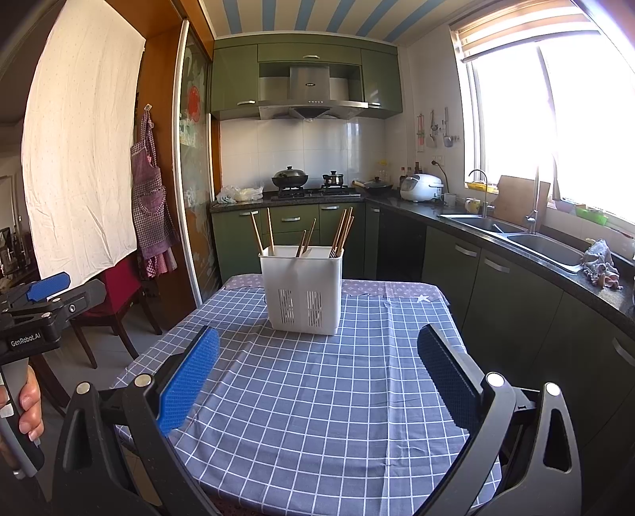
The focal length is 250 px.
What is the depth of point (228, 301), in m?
0.583
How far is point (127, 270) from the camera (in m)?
1.171
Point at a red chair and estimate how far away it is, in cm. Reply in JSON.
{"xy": [119, 294], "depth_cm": 106.7}
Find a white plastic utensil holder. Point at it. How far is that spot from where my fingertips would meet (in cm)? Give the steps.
Where the fingertips would meet: at (317, 329), depth ≈ 12.9 cm
White plastic utensil holder: at (303, 290), depth ≈ 42.4 cm
Forward = object depth − fingertip depth = 42.4 − 12.9 = 29.5 cm
Right of the fingertips ≈ -2.3 cm
Down from the fingertips ≈ 1.3 cm
Total distance = √(forward² + right² + down²) = √(29.5² + (-2.3)² + 1.3²) = 29.6 cm
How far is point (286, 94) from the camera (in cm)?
199.0
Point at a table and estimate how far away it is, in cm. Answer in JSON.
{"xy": [318, 397], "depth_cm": 31.3}
